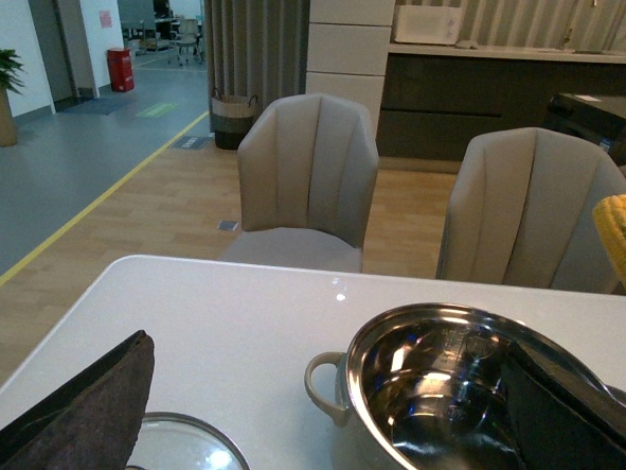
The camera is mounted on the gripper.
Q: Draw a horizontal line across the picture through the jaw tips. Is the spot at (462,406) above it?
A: No.
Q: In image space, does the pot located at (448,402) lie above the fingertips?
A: No.
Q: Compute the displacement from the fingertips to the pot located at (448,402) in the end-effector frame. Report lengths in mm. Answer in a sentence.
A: That's 170 millimetres to the right, 299 millimetres down and 247 millimetres forward.
